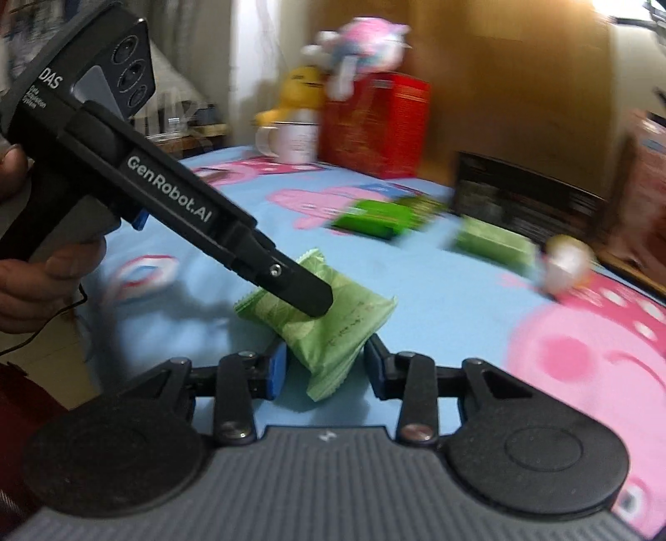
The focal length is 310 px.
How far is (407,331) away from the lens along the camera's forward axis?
174 mm

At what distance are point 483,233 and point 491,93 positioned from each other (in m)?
0.35

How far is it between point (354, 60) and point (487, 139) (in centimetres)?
28.3

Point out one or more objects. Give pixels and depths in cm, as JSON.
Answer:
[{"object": "red box", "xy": [376, 125], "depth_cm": 50.6}, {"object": "white mug", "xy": [293, 141], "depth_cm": 56.9}, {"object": "blue cartoon-pig cloth", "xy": [438, 300], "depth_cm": 20.1}, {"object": "black box", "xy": [528, 199], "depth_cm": 29.4}]

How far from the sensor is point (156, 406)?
0.06 metres

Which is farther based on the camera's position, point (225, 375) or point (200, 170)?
point (200, 170)

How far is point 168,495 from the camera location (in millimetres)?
34

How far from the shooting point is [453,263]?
251 millimetres

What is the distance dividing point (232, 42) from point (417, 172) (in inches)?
26.22

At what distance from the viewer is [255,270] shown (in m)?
0.12

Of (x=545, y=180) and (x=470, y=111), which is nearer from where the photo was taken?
(x=545, y=180)

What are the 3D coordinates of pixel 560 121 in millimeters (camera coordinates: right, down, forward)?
(387, -235, 356)

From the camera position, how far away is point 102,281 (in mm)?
204

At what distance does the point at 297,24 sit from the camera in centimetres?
70.0

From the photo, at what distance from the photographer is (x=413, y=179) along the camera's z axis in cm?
56.7

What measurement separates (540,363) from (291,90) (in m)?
0.66

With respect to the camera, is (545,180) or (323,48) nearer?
(545,180)

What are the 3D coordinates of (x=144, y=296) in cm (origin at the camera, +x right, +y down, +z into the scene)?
(-12.8, 2.3, 19.1)
